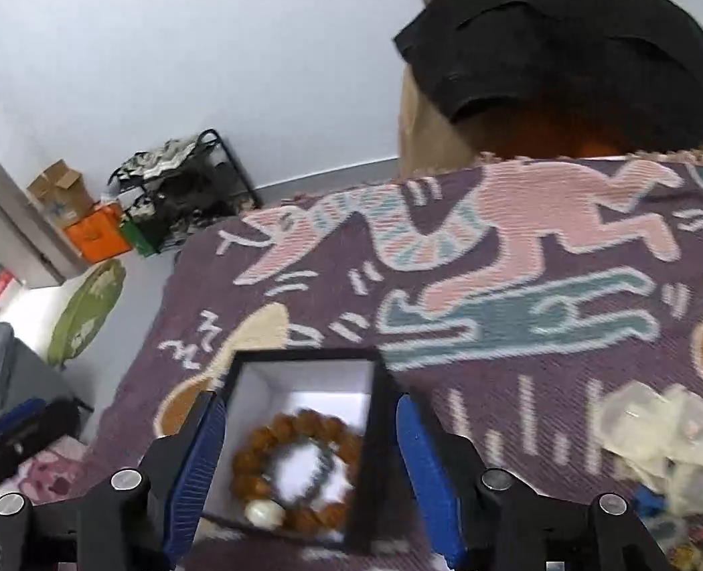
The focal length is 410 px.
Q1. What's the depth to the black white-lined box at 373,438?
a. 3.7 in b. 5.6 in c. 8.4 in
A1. c

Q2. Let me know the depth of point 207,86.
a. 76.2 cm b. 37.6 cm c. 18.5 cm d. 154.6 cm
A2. d

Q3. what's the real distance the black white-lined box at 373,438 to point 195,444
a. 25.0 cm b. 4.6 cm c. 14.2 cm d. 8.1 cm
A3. c

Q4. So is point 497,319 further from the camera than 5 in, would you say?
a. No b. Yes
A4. b

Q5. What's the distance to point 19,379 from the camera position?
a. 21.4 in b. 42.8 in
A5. b

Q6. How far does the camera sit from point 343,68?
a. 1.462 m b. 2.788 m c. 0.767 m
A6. a

